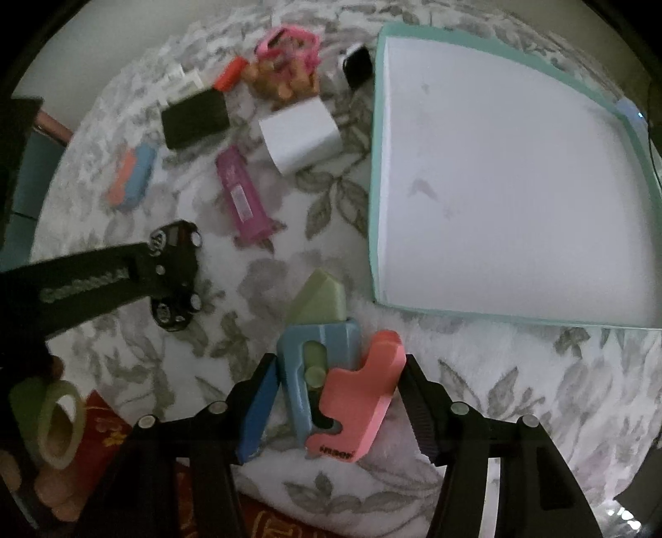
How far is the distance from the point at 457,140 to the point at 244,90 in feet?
0.63

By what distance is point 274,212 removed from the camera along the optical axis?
0.494 feet

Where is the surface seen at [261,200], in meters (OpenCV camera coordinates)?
(-0.048, -0.059, 0.153)

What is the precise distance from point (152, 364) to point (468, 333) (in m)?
0.22

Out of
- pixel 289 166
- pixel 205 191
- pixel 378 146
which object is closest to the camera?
pixel 378 146

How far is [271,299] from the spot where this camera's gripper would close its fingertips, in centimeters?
5.2

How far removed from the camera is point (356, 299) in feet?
0.45

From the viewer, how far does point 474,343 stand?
0.12 metres

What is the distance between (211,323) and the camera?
151mm

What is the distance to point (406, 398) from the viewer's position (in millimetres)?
99

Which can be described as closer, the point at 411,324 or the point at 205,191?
the point at 411,324

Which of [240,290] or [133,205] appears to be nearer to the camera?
[240,290]

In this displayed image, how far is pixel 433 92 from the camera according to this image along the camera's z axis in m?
0.14

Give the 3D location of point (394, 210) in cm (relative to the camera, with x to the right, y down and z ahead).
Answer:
(3.3, -4.5, 13.6)

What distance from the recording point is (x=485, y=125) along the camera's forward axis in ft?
0.42

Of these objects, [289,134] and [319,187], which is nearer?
[289,134]

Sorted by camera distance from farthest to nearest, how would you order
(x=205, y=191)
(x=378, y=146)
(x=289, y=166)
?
(x=205, y=191)
(x=289, y=166)
(x=378, y=146)

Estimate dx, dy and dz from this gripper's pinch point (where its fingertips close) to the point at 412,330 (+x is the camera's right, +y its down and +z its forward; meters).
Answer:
(0.039, -0.016, 0.000)

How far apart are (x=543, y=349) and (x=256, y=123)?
0.843ft

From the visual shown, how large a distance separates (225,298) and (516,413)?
7.70 inches

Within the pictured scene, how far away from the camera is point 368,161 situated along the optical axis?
0.14 meters

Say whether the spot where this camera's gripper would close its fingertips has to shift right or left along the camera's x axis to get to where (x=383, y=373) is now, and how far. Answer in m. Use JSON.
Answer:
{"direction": "right", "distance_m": 0.019}

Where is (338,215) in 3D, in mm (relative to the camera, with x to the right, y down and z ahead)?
(2, -44, 143)

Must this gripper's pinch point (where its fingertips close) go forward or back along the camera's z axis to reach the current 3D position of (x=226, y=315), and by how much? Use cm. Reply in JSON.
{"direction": "forward", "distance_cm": 2.0}

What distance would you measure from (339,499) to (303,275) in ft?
0.47

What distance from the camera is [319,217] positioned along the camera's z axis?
145mm

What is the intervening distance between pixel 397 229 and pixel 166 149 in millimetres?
232
